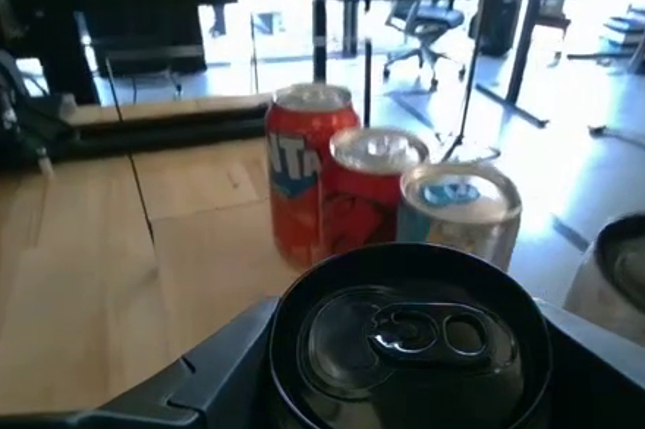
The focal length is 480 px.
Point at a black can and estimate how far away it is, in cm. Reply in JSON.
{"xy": [409, 353], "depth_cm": 8.3}
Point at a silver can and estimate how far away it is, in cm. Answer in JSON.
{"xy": [462, 201], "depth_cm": 19.1}
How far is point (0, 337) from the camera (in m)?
0.350
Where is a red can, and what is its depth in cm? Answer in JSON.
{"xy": [311, 112], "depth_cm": 29.9}
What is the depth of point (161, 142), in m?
0.606
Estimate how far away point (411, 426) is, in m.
0.075
